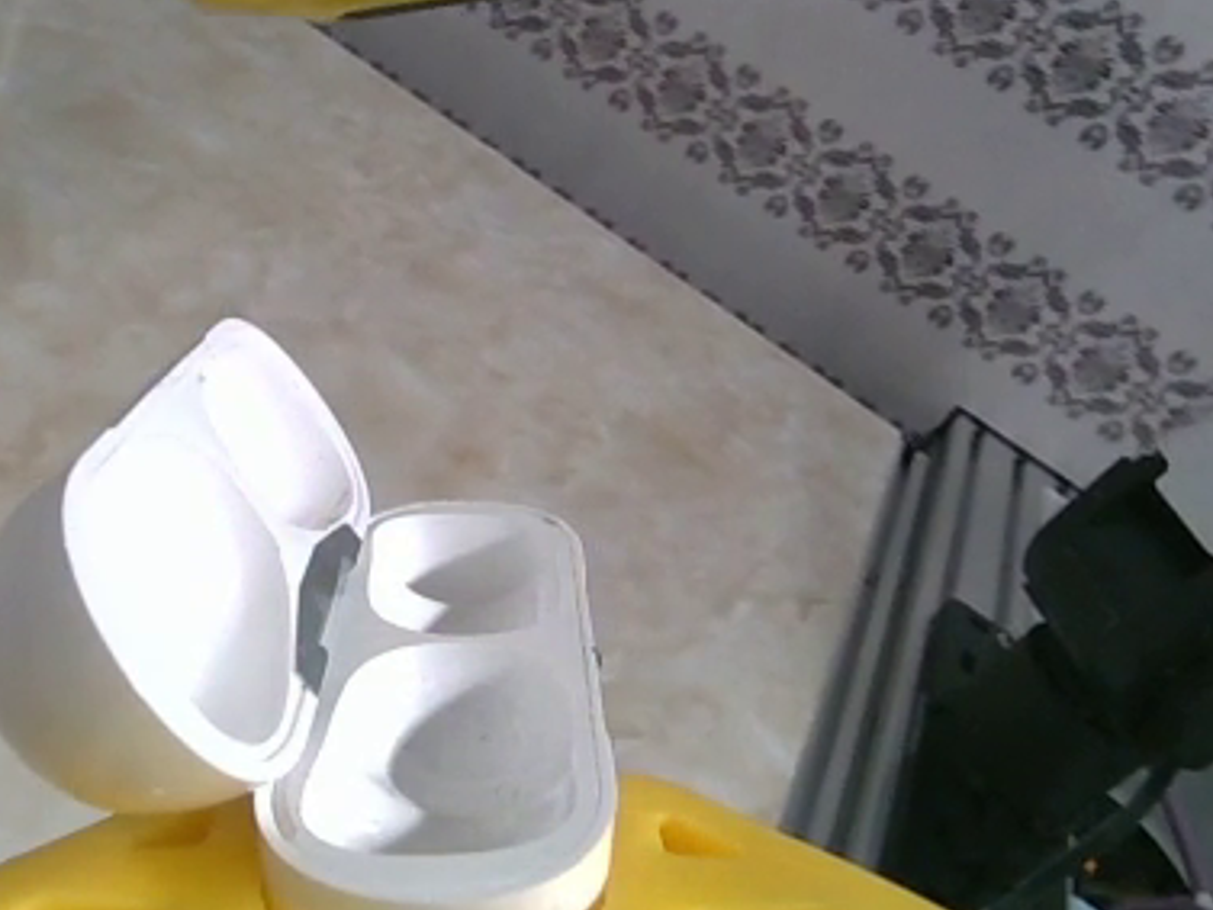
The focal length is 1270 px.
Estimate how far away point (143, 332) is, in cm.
50.3
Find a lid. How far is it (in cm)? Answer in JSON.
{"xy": [136, 599], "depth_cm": 7.4}
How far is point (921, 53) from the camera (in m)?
0.714
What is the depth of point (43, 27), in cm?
64.9
